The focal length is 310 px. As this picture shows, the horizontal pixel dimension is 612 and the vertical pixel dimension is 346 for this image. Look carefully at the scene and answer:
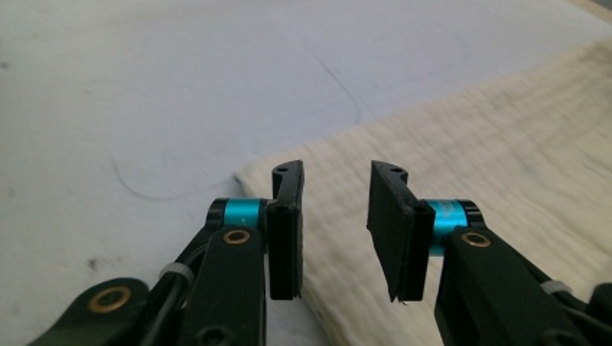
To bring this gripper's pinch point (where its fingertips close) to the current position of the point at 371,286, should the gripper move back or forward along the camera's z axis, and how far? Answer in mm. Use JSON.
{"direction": "forward", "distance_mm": 22}

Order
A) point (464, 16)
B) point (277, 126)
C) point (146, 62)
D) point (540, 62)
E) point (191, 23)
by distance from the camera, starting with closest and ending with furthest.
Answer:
point (277, 126)
point (146, 62)
point (191, 23)
point (540, 62)
point (464, 16)

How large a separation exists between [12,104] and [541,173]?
0.308m

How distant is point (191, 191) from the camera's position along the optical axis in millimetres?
153

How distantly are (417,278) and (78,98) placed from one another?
203 mm

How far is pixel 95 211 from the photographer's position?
0.464ft

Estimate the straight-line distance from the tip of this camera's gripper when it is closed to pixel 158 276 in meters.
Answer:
0.080

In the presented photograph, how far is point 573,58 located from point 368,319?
1.001ft

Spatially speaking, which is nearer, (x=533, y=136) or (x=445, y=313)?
(x=445, y=313)

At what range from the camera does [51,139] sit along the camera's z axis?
0.162 metres

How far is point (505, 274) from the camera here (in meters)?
0.059

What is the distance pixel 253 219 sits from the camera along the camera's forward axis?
80mm

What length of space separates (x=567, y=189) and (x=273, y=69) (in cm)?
19.7

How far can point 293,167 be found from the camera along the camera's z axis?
0.323ft

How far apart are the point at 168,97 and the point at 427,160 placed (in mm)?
160

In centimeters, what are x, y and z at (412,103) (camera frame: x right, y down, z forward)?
(7.2, -4.8, 21.2)

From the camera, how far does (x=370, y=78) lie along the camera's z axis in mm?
224

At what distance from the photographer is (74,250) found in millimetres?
130

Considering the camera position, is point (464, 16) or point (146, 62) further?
point (464, 16)

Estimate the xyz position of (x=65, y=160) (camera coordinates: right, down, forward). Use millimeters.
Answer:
(-120, -6, 155)

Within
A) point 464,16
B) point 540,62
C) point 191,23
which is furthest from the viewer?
point 464,16

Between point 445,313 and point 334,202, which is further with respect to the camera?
point 334,202

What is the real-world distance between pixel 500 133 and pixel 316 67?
0.131 meters

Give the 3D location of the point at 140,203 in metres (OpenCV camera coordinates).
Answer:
(-0.077, 0.014, 0.146)

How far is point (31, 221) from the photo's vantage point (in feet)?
0.444

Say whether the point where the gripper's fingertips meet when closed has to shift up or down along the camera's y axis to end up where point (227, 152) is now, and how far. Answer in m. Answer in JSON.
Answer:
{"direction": "up", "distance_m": 0.019}

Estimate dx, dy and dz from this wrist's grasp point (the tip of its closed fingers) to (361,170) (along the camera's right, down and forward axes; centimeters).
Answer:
(2.1, -0.9, 6.0)
